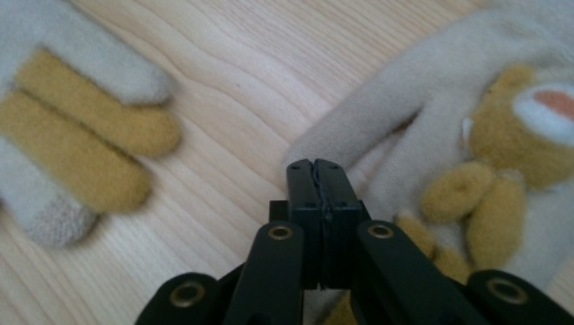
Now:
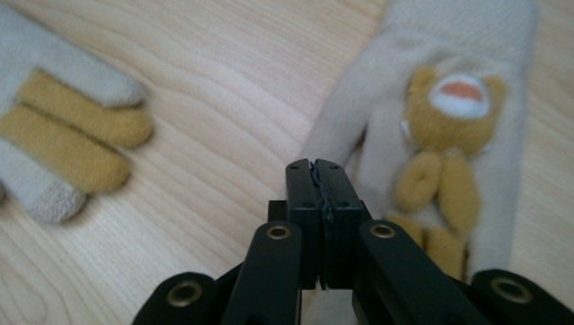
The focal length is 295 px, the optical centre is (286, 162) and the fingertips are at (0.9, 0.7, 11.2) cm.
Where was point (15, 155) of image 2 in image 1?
[11, 155]
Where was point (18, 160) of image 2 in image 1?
[14, 162]
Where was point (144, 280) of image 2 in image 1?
out of view
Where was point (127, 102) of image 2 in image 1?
[152, 100]
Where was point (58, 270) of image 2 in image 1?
[59, 302]
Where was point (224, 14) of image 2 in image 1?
out of view
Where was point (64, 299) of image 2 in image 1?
out of view
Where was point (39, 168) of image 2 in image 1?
[41, 176]
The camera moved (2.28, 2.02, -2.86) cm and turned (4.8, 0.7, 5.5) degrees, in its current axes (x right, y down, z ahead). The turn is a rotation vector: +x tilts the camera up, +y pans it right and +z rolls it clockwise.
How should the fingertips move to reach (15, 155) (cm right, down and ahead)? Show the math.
Match in image 1: (11, 155)
Lens distortion: small
With the camera's turn undone = (11, 155) rotated by (-4.8, -0.7, -5.5) degrees = (4, 207)
Parallax in y = 207 − 155 = 52 px
Pixels from centre = 207 − 162 = 45 px
Depth = (focal length × move down − pixels from centre × move ahead) / parallax = (295 × 2.02 − 45 × (-2.86)) / 52 = (595.9 − (-128.7)) / 52 = 724.6 / 52 = 13.9 cm
Right of the camera = (x − centre x) × depth / focal length = (15 − 286) × 13.9 / 295 = -12.8 cm
Down from the camera = (y − centre y) × depth / focal length = (155 − 162) × 13.9 / 295 = -0.3 cm
From the fingertips = (right, down, depth) − fingertips = (-12.8, -0.3, 13.9) − (0.9, 0.7, 11.2) = (-13.7, -1.0, 2.7) cm
Between the fingers? no
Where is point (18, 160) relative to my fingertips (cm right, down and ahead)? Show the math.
Match in image 1: (14, 162)
Lens distortion: small
With the camera's turn undone = (14, 162) rotated by (-4.8, -0.7, -5.5) degrees = (8, 214)
Parallax in y = 214 − 160 = 54 px
Pixels from centre = 214 − 162 = 52 px
Depth = (focal length × move down − pixels from centre × move ahead) / parallax = (295 × 2.02 − 52 × (-2.86)) / 54 = (595.9 − (-148.72)) / 54 = 744.62 / 54 = 13.8 cm
Right of the camera ≈ -12.7 cm
Down from the camera ≈ -0.1 cm
From the fingertips = (right, down, depth) − fingertips = (-12.7, -0.1, 13.8) − (0.9, 0.7, 11.2) = (-13.6, -0.8, 2.6) cm
Between the fingers? no
